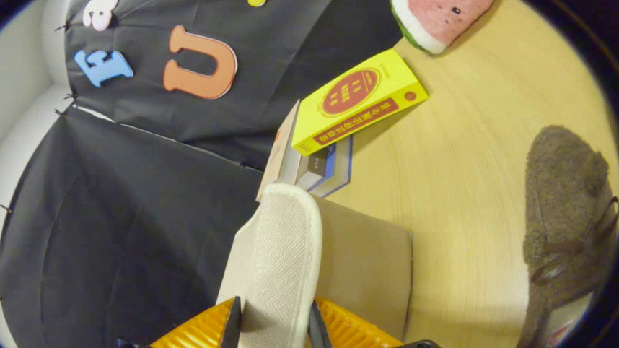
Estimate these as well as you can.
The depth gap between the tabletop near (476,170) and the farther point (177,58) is 481 millimeters.
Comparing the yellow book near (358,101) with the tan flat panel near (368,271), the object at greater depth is the yellow book.
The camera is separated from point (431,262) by 195 millimeters.
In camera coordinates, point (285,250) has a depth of 131 millimeters.
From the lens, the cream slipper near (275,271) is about 124 millimeters away.
